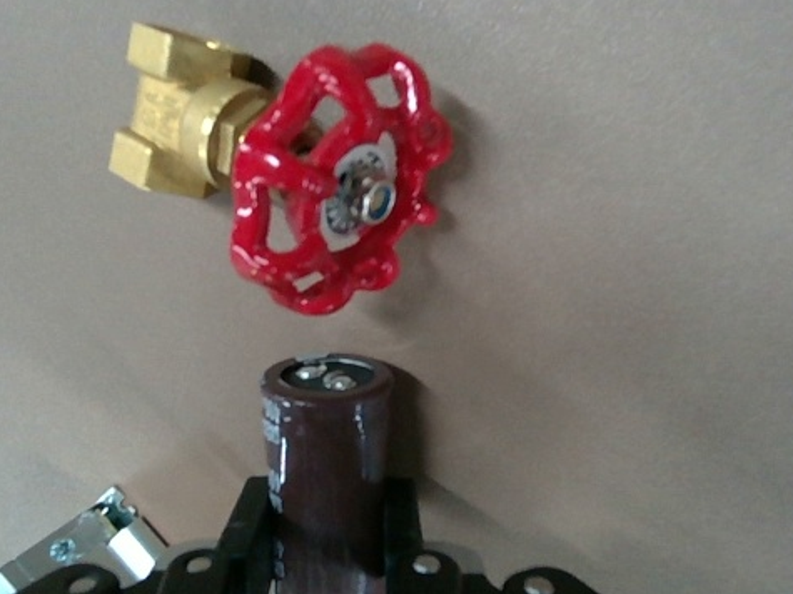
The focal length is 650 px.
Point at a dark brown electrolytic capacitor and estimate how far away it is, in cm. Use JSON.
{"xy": [324, 402], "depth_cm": 13.4}
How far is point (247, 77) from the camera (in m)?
0.153
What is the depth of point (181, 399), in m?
0.183
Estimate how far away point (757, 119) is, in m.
0.117
